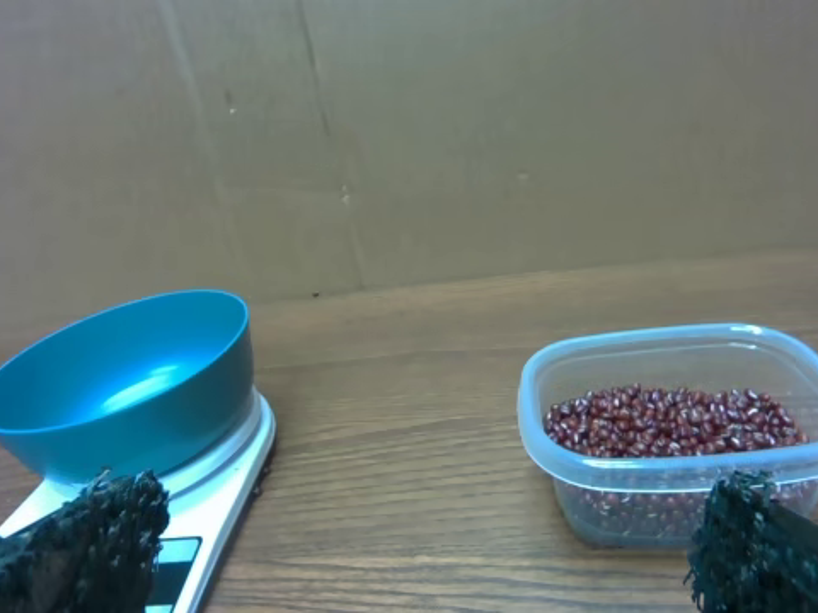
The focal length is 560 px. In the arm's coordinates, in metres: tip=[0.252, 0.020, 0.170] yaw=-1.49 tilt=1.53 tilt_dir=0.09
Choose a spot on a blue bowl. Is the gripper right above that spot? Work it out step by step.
Blue bowl: pixel (50, 402)
Where the gripper would land: below the image
Gap right in the image ≈ -0.295 m
Gap up in the image ≈ 0.241 m
Image right, in the arm's axes = (cos(yaw), sin(yaw)) = (cos(-1.49), sin(-1.49)) = (0.081, -0.997)
Image up, in the arm's axes = (-sin(yaw), cos(yaw)) = (0.997, 0.081)
Move = gap right · image right + gap up · image up = -0.295 · (0.081, -0.997) + 0.241 · (0.997, 0.081) = (0.216, 0.314) m
Target = tip + move = (0.252, 0.020) + (0.216, 0.314) = (0.468, 0.334) m
Distance to move = √(0.216² + 0.314²) = 0.381 m
Lined up (within 0.02 m)? 0.381 ≥ 0.02, so no
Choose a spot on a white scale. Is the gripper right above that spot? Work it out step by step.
White scale: pixel (212, 484)
Where the gripper would land: below the image
Gap right in the image ≈ -0.168 m
Gap up in the image ≈ 0.188 m
Image right, in the arm's axes = (cos(yaw), sin(yaw)) = (cos(-1.49), sin(-1.49)) = (0.081, -0.997)
Image up, in the arm's axes = (-sin(yaw), cos(yaw)) = (0.997, 0.081)
Move = gap right · image right + gap up · image up = -0.168 · (0.081, -0.997) + 0.188 · (0.997, 0.081) = (0.174, 0.183) m
Target = tip + move = (0.252, 0.020) + (0.174, 0.183) = (0.426, 0.203) m
Distance to move = √(0.174² + 0.183²) = 0.253 m
Lined up (within 0.02 m)? 0.253 ≥ 0.02, so no
